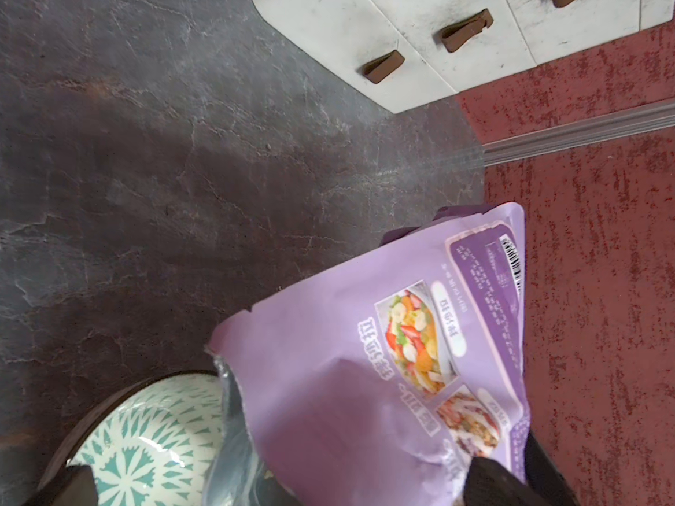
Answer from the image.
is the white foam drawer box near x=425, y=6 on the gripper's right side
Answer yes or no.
yes
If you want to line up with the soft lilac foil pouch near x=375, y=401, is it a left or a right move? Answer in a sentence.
Aligning the TCP with the soft lilac foil pouch near x=375, y=401 requires a shift to the right.
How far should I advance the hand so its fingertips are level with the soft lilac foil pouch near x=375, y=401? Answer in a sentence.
The soft lilac foil pouch near x=375, y=401 lies ahead of the gripper tips, along the gripper axis, by 37 mm.
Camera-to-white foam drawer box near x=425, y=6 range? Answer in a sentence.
By my estimate, the white foam drawer box near x=425, y=6 is 303 mm from the camera.
